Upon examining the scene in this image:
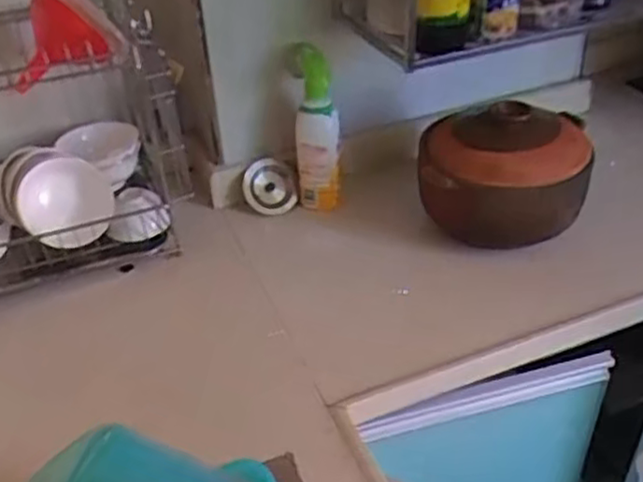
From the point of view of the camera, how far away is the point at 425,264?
0.907 meters

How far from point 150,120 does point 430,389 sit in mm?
504

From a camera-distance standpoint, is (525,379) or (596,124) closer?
(525,379)

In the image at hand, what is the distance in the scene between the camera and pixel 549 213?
985 millimetres

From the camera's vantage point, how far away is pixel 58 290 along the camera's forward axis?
35.90 inches

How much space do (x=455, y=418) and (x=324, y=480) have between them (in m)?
0.220

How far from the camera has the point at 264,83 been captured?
3.123 ft

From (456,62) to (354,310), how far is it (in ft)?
1.108

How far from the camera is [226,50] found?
0.929m

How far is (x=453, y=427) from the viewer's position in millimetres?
859

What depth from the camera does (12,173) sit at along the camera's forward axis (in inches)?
35.62

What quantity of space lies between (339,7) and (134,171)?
399mm

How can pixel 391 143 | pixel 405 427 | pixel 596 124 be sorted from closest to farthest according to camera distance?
pixel 405 427 → pixel 596 124 → pixel 391 143

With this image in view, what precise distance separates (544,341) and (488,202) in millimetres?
189

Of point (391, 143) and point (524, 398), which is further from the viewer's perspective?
point (391, 143)

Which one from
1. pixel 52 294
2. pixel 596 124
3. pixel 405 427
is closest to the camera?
pixel 405 427

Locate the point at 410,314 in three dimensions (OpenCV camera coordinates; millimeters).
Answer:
(115, 94, 906)

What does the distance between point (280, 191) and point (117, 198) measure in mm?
256

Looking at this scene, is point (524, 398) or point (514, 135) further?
point (514, 135)

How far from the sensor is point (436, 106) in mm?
1082

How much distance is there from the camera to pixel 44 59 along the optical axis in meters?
0.785

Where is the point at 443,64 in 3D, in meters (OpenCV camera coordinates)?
(0.152, -0.220, 0.880)

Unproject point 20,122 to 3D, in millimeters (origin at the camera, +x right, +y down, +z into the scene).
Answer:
(-451, -177, 1045)
